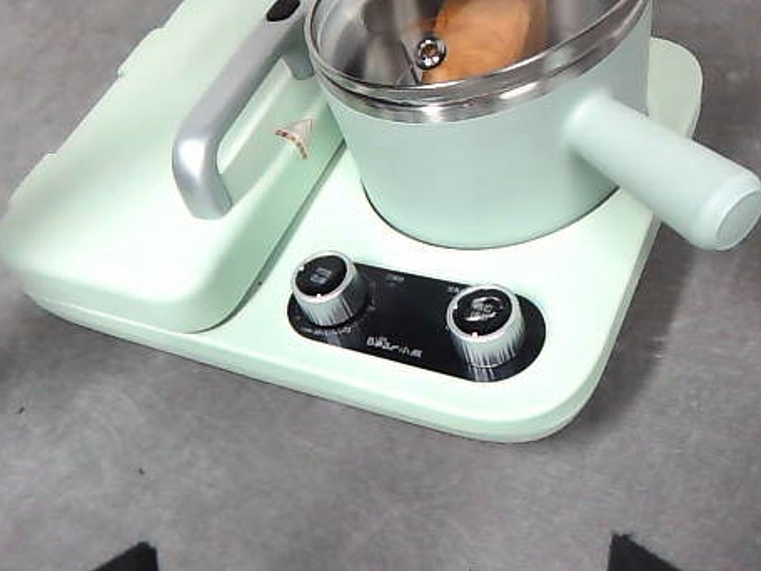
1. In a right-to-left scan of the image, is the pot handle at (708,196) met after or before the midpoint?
Before
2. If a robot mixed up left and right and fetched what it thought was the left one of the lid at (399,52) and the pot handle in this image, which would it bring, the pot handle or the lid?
The pot handle
